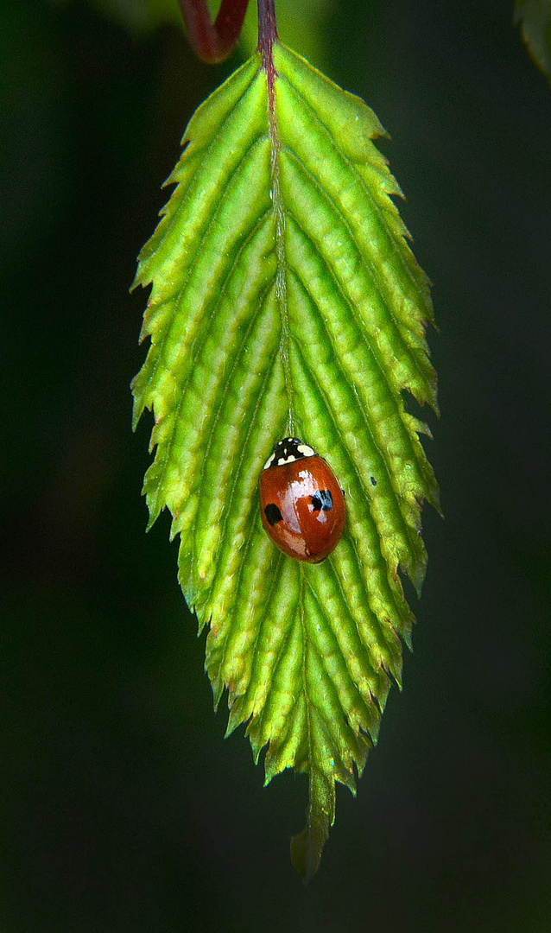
<question>Distance from camera to the shiny beetle shell: does it exceed 9 centimeters?
a) Yes
b) No</question>
<answer>b) No</answer>
<question>If I'm looking through this camera, how far away is the young leaf at pixel (278,368)?
a) 10 centimeters
b) 5 centimeters
c) 2 centimeters
d) 20 centimeters</question>
<answer>b) 5 centimeters</answer>
<question>please estimate depth for the spot at pixel (234,509)
a) 3 centimeters
b) 5 centimeters</question>
<answer>b) 5 centimeters</answer>
